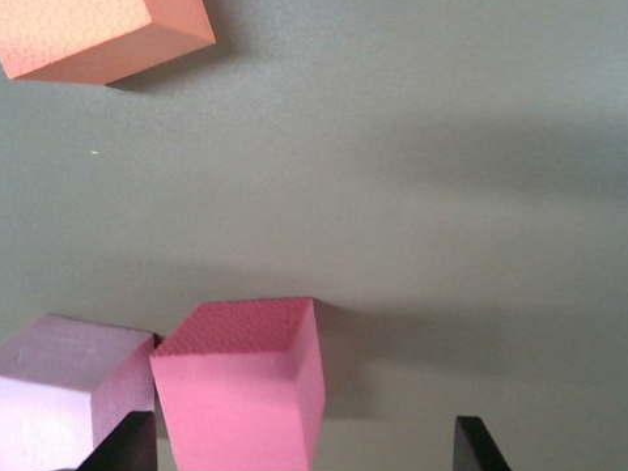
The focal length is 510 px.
Measured only along the gripper's pointing direction, how far away from the fingertips is the pink cube at <238, 369>? [mm] Just the number.
43

To get my fingers lined up with the pink cube at <238, 369>, which way and how far do I move sideways? [mm]
30 to the left

If the hand keeps moving straight where it points, how far until the fingertips are level with the orange-red block at <76, 5>? [mm] Just the number.
15

Find the left/right offset of the orange-red block at <76, 5> relative to the tips of the gripper. [mm]
76 to the left

